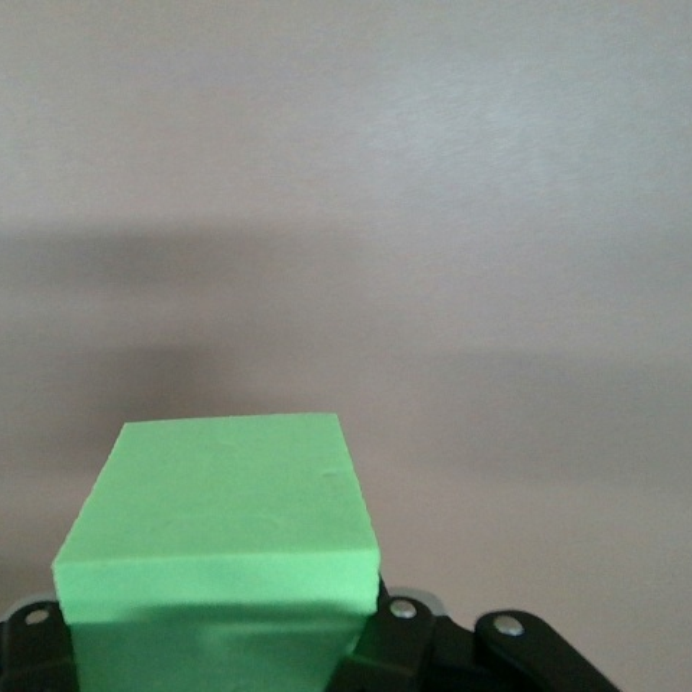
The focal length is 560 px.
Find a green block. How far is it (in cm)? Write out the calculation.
Position in the image: (218, 561)
Edge pixels: (59, 552), (378, 552)
Size in the image = 378 - 59 = 319 px
Physical size ≈ 6.0 cm
Depth = focal length · physical size / size in the image = 560 · 6.0 / 319 = 10.5 cm
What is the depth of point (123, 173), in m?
0.279
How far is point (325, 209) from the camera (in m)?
0.276
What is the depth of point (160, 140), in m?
0.273
